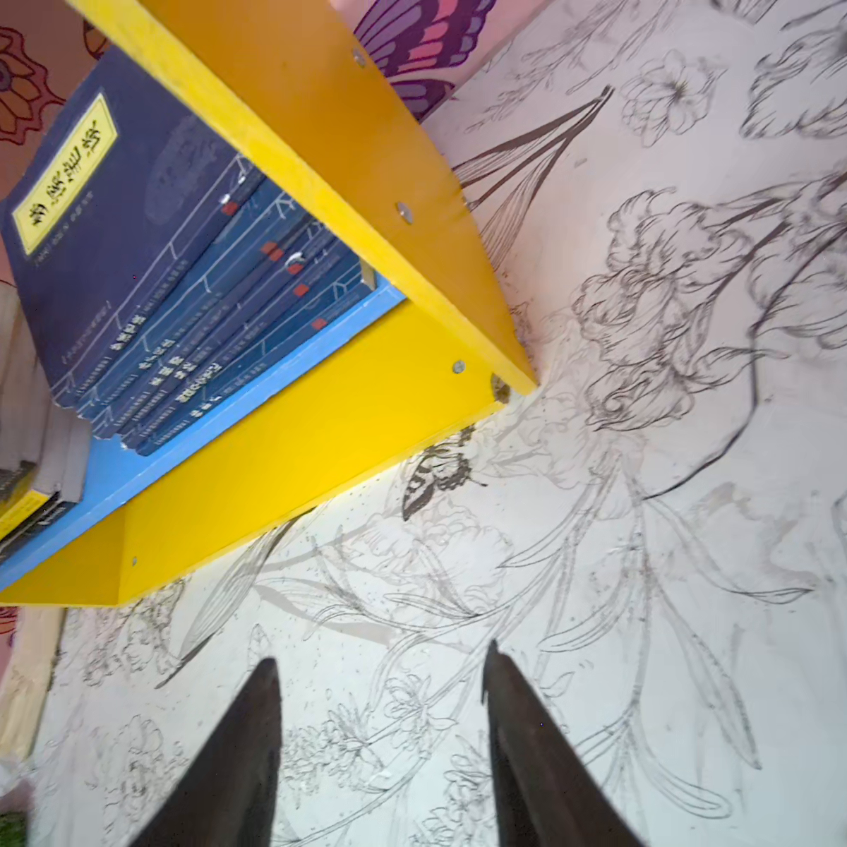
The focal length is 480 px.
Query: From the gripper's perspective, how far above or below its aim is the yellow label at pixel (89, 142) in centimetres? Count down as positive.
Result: -9.3
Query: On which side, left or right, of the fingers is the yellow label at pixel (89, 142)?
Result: left
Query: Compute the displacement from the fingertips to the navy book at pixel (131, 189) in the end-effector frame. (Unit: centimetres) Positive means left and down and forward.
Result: [+11.6, -7.4, +19.0]
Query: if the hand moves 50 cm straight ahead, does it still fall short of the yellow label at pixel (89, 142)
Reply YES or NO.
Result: NO
